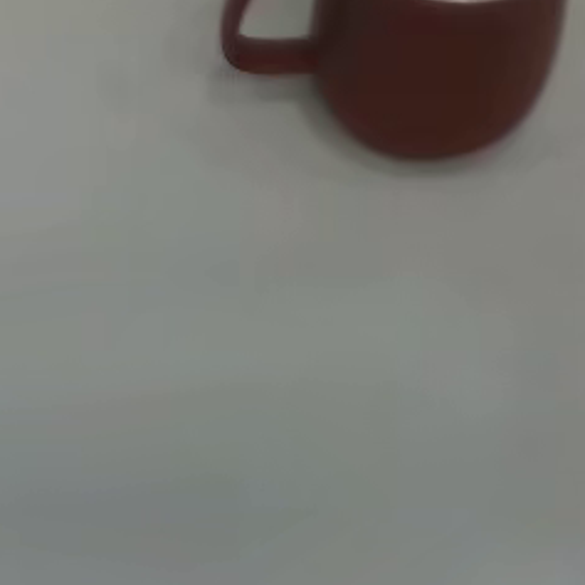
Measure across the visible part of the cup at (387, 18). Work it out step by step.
Physical span ≈ 12.4 cm
Edge pixels: (223, 18), (564, 18)
Apparent span = 564 - 223 = 341 px
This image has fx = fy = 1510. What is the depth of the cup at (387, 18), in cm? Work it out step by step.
Depth = focal length * physical span / apparent span = 1510 * 12.4 / 341 = 54.9 cm
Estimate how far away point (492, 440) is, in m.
0.517
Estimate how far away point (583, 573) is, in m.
0.497
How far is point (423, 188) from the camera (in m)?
0.560
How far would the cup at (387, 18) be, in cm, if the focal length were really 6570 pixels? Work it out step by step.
Depth = focal length * physical span / apparent span = 6570 * 12.4 / 341 = 238.9 cm
